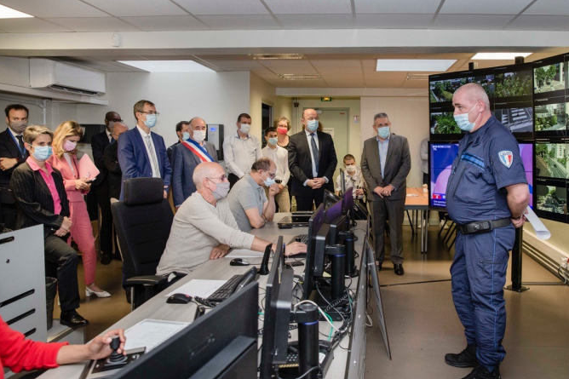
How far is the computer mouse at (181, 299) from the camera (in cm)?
188.4
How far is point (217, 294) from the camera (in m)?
1.952
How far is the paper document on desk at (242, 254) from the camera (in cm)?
281.8
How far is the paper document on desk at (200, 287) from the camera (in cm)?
209.8
